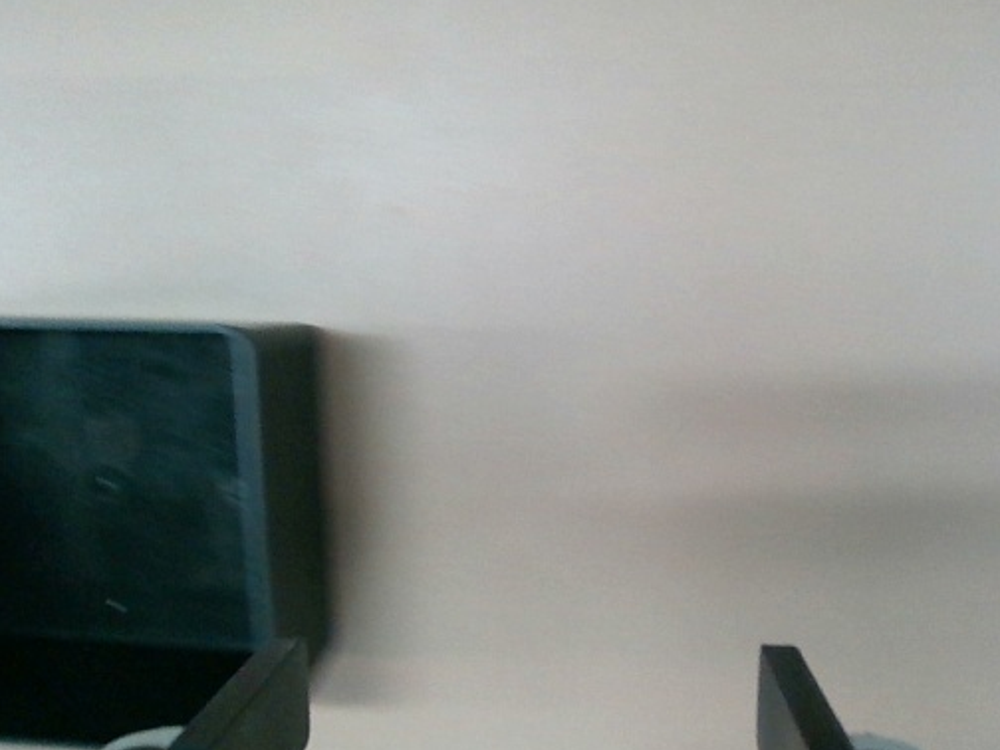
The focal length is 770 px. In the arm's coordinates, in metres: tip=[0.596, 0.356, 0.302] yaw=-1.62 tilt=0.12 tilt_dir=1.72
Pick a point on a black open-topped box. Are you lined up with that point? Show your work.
Black open-topped box: pixel (139, 508)
Spot straight below the gripper: (629, 413)
Error right in the picture: about -0.320 m
Error up in the picture: about -0.067 m
Picture right, in the arm's axes = (cos(yaw), sin(yaw)) = (cos(-1.62), sin(-1.62)) = (-0.049, -0.999)
Picture up, in the arm's axes = (-sin(yaw), cos(yaw)) = (0.999, -0.049)
Move = error right * picture right + error up * picture up = -0.320 * (-0.049, -0.999) + (-0.067) * (0.999, -0.049) = (-0.051, 0.323) m
New position = tip + move = (0.596, 0.356) + (-0.051, 0.323) = (0.545, 0.679) m
Length of the move = sqrt((-0.051)^2 + 0.323^2) = 0.327 m
Lined up (within 0.02 m)? 0.327 >= 0.02, so no
